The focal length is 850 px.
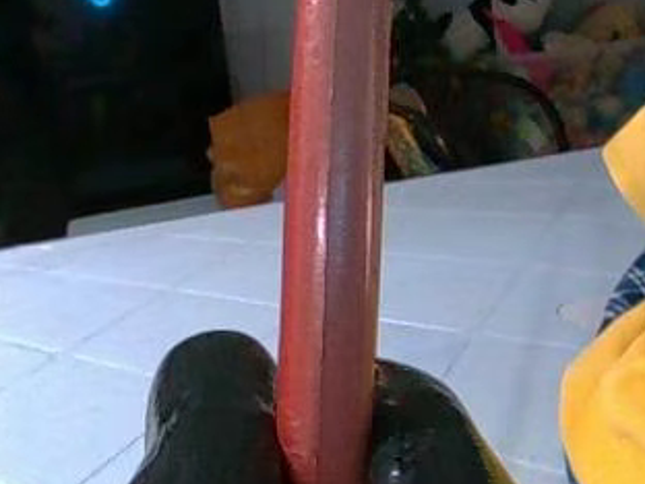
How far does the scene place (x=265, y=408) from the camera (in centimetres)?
7.4

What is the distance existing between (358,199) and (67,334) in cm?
45.5

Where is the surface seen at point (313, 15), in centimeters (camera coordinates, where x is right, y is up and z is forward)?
(-0.1, 2.0, 7.9)

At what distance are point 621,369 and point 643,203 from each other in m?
0.053

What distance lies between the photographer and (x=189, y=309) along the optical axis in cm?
51.9

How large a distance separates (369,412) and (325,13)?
36 millimetres

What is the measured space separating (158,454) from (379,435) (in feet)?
0.062

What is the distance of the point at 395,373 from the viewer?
7.9 centimetres

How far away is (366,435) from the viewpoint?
0.070 m

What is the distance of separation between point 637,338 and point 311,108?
224 mm

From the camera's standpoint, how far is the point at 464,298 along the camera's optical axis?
18.90 inches

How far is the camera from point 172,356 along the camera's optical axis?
0.286 feet

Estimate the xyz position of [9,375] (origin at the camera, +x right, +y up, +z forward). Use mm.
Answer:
(-171, -73, 442)

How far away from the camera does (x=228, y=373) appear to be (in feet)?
0.257

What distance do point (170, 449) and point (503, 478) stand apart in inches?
1.09

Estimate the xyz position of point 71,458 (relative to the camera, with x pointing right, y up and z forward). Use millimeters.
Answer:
(-107, -92, 342)

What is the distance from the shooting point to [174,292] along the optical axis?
557mm

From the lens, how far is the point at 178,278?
0.588 metres
